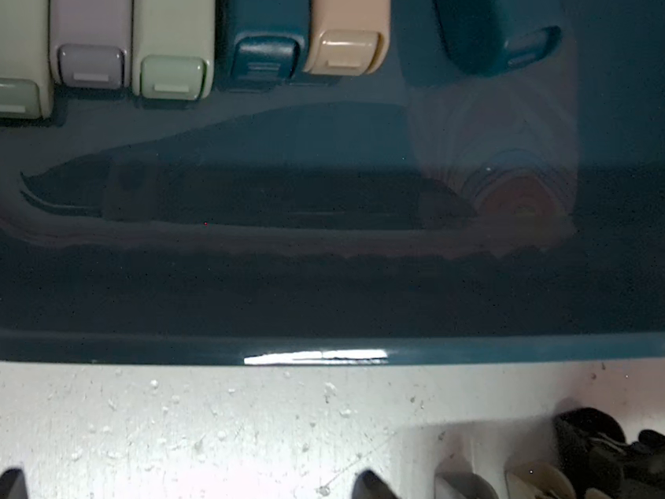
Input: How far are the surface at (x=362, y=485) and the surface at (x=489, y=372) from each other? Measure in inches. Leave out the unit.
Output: 6.6
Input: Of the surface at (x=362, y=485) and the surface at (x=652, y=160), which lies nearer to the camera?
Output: surface at (x=362, y=485)
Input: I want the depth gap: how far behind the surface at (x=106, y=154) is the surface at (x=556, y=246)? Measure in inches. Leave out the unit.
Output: 3.1
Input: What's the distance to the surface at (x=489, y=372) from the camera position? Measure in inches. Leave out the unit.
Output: 10.2
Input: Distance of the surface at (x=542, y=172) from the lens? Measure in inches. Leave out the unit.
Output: 10.1
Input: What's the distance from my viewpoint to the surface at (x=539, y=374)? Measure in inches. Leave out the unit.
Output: 10.6
